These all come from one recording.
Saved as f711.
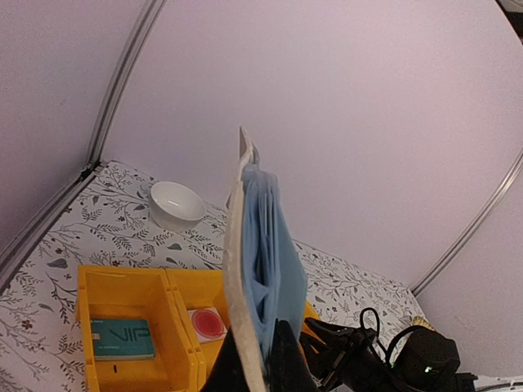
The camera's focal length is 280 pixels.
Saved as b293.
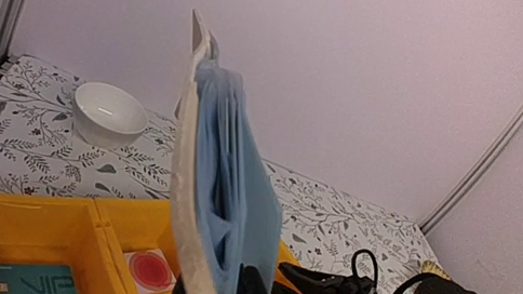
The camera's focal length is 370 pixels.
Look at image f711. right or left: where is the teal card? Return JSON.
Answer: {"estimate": "left"}
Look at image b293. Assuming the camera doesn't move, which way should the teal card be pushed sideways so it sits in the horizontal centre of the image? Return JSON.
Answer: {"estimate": "right"}
